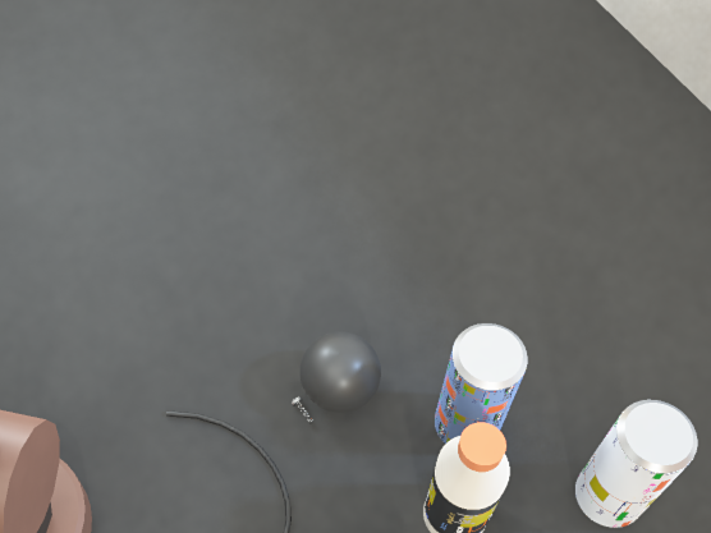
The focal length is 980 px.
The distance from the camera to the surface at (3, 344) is 84 centimeters.
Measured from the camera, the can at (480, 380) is 70 centimeters away.
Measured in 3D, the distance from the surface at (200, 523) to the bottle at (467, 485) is 23 centimeters.
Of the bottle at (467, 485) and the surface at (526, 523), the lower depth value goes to the bottle at (467, 485).
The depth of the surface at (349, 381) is 77 centimeters.
